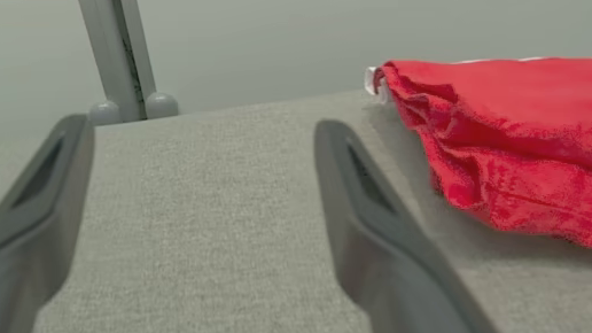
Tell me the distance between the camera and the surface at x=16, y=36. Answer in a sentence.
Its depth is about 23.0 inches.
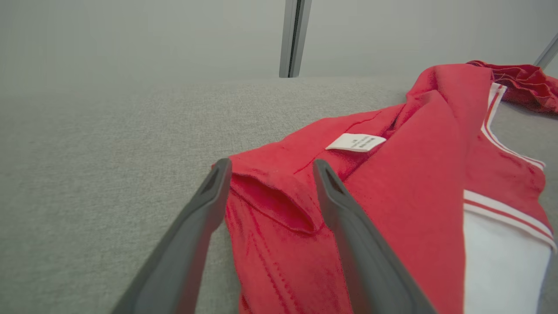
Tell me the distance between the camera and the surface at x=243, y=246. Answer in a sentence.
Its depth is about 4.3 inches.
